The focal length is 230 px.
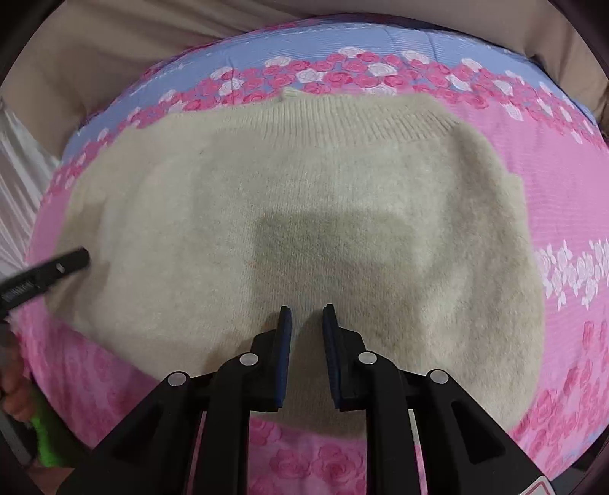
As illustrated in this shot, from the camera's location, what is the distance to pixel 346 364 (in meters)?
0.080

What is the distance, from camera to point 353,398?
6.6 cm

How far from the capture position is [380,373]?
0.233 ft

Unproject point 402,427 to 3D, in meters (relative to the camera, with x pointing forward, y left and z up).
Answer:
(0.047, -0.027, -0.049)

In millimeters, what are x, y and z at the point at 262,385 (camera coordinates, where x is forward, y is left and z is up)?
(71, 16, -47)

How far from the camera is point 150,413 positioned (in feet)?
0.163

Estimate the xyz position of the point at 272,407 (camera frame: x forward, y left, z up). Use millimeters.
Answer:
(66, 12, -53)

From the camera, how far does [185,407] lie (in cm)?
5.6

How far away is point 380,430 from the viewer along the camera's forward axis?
4.8cm

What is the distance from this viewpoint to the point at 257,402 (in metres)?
0.066

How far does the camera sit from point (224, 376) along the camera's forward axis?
2.73 inches

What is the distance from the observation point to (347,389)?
0.069 meters
